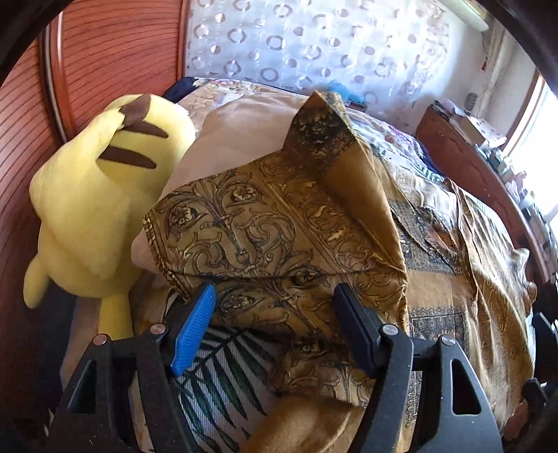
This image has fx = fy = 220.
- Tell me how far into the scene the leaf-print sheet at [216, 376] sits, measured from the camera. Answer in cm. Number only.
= 9.7
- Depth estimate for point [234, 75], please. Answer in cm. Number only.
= 144.5
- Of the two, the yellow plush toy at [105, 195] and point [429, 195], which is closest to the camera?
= yellow plush toy at [105, 195]
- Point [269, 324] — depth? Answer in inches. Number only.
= 4.1
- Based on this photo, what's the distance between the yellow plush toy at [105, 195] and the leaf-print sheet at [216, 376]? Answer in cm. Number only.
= 23.5
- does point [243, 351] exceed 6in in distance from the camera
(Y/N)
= N
